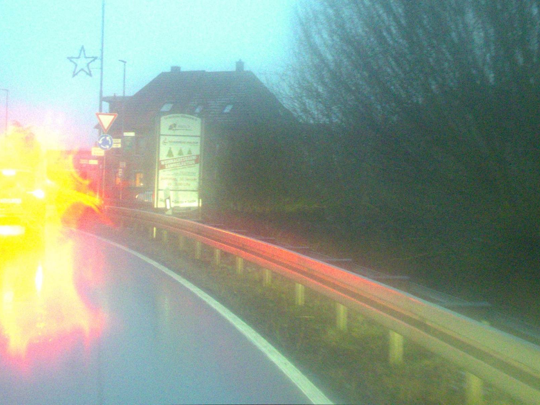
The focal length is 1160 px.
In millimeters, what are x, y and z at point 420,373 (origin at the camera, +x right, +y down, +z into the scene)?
(1184, 1337, 9100)

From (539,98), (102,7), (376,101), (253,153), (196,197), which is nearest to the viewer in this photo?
(539,98)

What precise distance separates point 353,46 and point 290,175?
882cm

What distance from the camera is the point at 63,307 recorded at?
138 feet

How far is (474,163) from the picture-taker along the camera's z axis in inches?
579

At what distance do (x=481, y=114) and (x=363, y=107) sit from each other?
1.50 m

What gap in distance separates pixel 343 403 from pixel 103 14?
3549cm

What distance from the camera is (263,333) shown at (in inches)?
442

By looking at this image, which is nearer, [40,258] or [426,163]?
[426,163]

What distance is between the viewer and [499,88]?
1512cm

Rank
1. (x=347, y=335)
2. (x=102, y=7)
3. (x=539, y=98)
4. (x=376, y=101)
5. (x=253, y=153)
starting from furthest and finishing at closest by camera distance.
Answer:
(x=102, y=7) > (x=253, y=153) > (x=376, y=101) > (x=539, y=98) > (x=347, y=335)

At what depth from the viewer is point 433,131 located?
14.4 meters

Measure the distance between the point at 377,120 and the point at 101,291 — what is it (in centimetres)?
2902

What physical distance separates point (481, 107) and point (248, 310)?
3757 millimetres

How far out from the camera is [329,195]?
22.8m

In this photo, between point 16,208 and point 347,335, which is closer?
point 347,335

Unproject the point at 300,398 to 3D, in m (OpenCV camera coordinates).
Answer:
(0.22, 1.38, 8.18)

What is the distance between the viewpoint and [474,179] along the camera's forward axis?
50.1 ft

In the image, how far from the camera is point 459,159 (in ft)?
47.0

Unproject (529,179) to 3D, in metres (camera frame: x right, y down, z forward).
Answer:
(3.23, -0.29, 14.41)

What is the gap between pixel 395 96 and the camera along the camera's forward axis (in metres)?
14.6

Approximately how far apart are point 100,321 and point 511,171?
2946 cm
